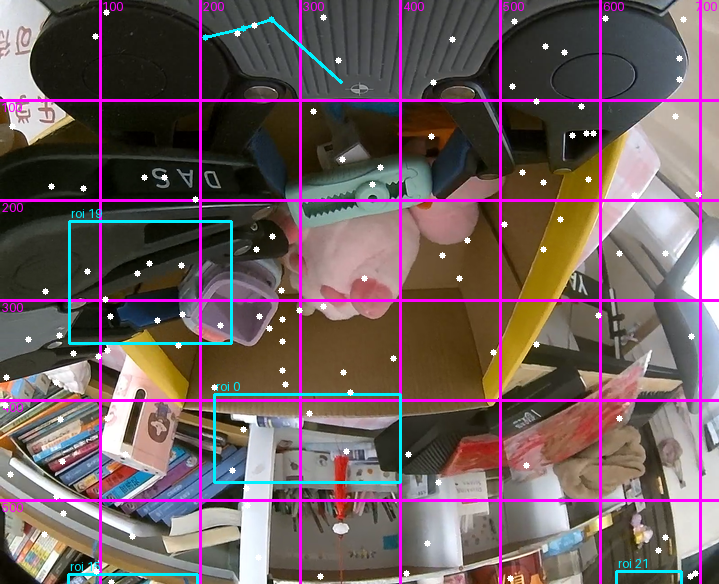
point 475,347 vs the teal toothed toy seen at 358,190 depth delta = 11.4 cm
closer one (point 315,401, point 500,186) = point 500,186
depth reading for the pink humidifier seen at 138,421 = 25.9 cm
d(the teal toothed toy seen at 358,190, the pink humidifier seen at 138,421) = 31.1 cm
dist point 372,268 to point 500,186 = 8.7 cm
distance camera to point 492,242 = 20.4 cm
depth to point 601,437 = 59.9 cm
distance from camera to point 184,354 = 23.3 cm
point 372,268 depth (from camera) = 17.4 cm
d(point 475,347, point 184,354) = 22.9 cm
